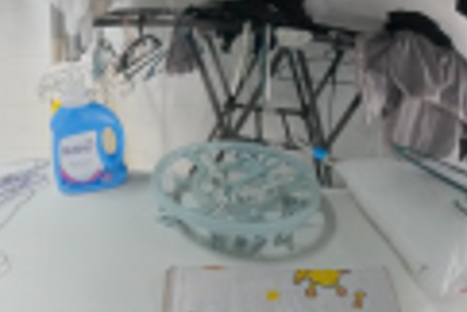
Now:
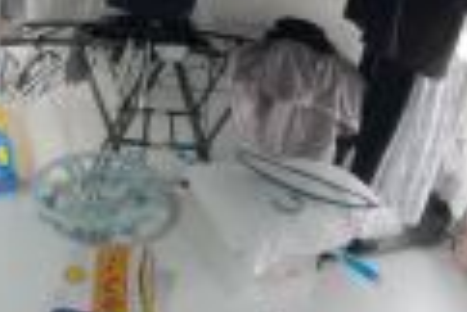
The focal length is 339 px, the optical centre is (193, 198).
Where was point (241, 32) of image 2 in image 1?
[348, 25]
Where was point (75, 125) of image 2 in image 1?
[173, 123]
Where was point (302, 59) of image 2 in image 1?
[428, 52]
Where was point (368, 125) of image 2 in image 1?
out of view
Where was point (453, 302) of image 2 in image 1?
out of view
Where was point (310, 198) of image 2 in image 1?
out of view
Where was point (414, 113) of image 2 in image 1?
out of view
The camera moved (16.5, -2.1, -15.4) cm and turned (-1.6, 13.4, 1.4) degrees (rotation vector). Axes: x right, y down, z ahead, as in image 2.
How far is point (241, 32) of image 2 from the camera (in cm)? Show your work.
Match in image 1: (348, 25)
Lens distortion: too large to triangulate
Depth ~ 169.1 cm
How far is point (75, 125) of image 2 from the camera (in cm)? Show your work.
Match in image 1: (173, 123)
Lens distortion: too large to triangulate
Depth ~ 194.6 cm
